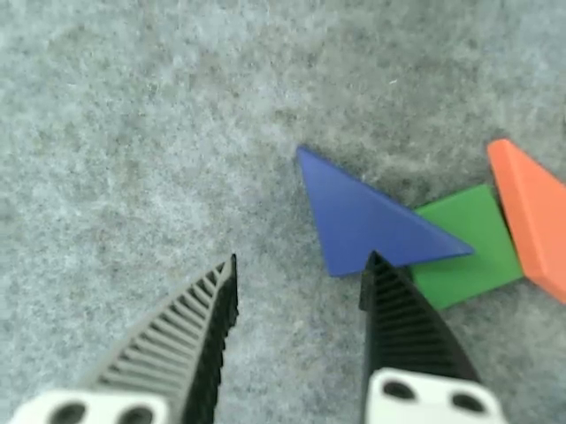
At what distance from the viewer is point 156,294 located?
154 millimetres

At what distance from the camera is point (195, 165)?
0.152 metres

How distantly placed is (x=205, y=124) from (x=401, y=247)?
0.085m

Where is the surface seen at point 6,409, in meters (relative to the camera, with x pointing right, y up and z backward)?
(-0.109, -0.078, -0.156)

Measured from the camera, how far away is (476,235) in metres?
0.139

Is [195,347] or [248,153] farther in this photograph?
[248,153]

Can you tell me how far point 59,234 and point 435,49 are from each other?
0.159 meters

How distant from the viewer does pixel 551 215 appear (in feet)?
0.437

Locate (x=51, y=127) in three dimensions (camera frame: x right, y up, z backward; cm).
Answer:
(-8.8, 3.3, -15.4)

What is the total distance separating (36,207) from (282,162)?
96 mm

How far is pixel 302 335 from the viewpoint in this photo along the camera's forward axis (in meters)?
0.152

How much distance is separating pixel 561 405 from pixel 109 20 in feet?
0.741

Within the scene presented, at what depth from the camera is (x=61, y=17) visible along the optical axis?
0.505 feet

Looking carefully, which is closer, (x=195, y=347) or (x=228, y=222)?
(x=195, y=347)

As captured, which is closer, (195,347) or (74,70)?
(195,347)

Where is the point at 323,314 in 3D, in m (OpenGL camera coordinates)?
(0.016, -0.039, -0.152)

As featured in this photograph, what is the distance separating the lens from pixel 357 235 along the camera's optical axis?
136 mm

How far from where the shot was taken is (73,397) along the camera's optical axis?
71 mm

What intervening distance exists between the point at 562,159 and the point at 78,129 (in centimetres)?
18.2

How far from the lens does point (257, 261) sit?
0.152 meters

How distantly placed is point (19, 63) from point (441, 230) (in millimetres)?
168
